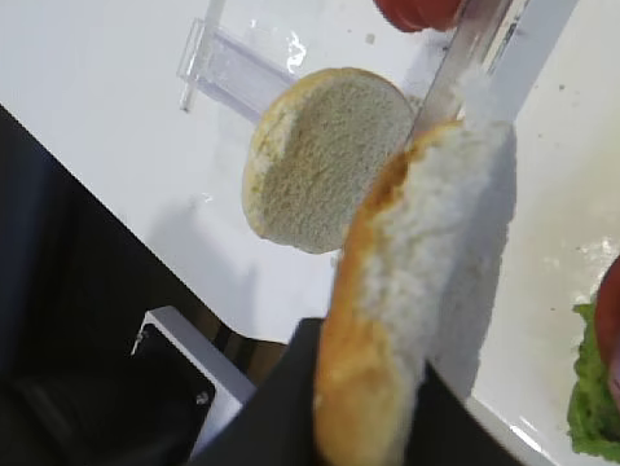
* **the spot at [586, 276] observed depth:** 25.2 cm.
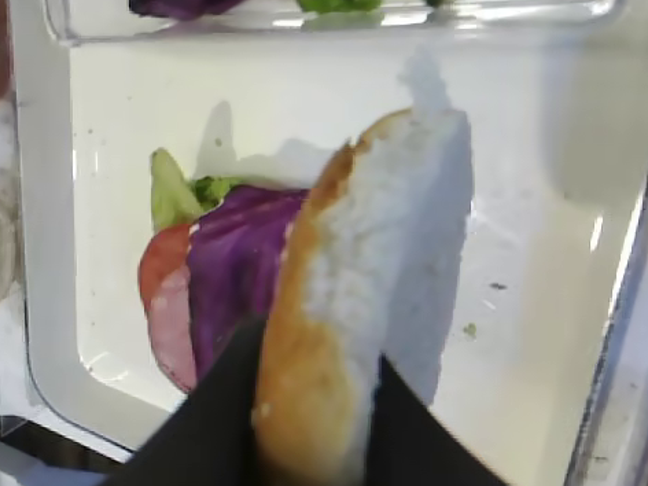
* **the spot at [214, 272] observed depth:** 24.7 cm.
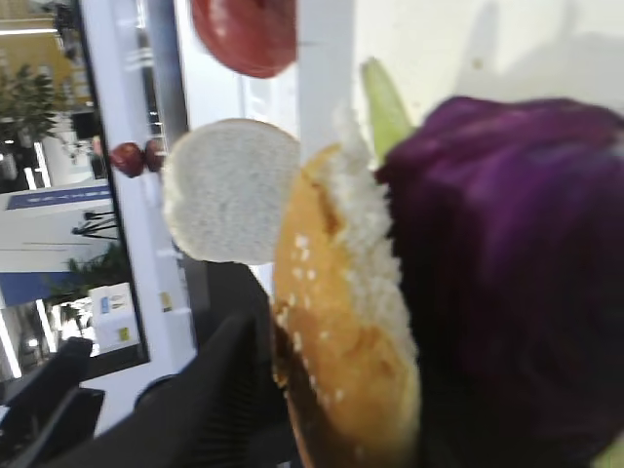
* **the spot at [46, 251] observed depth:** 401.6 cm.
